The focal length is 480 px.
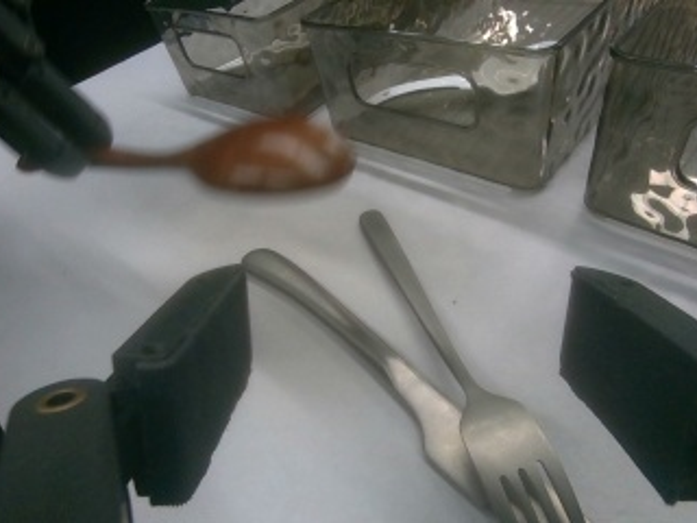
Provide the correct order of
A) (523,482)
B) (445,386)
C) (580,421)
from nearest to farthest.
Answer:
1. (523,482)
2. (580,421)
3. (445,386)

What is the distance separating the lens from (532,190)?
248mm

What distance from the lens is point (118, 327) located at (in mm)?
240

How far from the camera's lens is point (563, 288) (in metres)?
0.20

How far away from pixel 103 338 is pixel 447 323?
168mm

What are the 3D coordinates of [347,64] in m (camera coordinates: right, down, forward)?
(0.000, -0.113, 0.271)

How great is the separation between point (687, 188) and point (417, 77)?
13.4cm

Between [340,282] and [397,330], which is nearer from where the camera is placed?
[397,330]

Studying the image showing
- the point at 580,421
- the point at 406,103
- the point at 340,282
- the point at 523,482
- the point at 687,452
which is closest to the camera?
the point at 687,452

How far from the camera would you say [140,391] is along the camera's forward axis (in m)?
0.06

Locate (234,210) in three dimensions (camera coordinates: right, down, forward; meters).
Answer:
(-0.069, -0.031, 0.290)

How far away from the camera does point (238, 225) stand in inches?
11.00

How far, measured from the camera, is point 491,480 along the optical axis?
135 mm

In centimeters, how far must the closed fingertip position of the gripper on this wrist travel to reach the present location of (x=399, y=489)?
8.6

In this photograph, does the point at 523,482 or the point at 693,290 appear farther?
the point at 693,290

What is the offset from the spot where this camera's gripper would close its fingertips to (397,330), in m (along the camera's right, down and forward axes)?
(0.009, 0.023, 0.093)

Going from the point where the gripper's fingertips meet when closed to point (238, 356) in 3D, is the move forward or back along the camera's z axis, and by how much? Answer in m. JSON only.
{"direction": "back", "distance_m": 0.023}

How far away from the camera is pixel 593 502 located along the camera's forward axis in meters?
0.14

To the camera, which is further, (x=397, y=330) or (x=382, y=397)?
(x=397, y=330)

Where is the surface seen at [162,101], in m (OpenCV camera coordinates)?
(-0.166, -0.143, 0.428)

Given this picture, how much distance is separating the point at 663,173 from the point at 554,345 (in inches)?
3.28

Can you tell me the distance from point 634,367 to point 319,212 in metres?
0.21

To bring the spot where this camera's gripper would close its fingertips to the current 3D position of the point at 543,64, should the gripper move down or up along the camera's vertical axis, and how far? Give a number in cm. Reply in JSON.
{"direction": "up", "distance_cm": 9.0}

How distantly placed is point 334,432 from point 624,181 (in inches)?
6.36

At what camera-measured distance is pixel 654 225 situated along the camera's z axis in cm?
20.5

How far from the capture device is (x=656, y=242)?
0.685 feet

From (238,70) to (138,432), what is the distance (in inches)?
13.05
